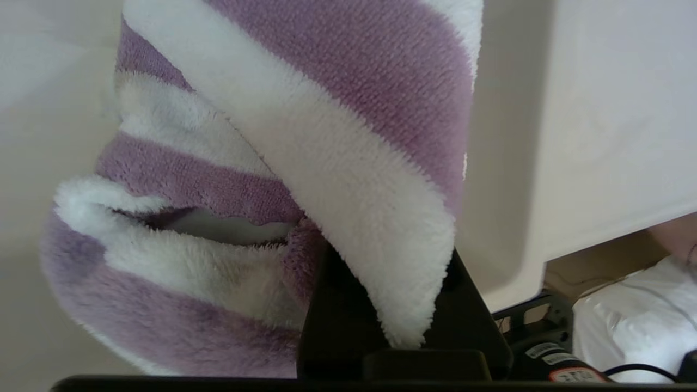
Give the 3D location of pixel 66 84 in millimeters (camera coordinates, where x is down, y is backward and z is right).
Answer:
(-71, -213, -170)

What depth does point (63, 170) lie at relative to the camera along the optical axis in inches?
8.79

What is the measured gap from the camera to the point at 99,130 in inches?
8.84

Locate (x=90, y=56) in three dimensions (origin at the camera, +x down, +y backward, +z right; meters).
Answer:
(-0.088, -0.213, -0.155)

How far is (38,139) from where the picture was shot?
215 millimetres

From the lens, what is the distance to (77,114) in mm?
219

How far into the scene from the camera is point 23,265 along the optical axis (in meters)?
0.232

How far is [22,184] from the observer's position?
0.217 m

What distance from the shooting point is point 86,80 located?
8.49 inches

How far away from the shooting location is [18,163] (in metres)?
0.214

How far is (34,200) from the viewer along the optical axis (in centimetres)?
22.1
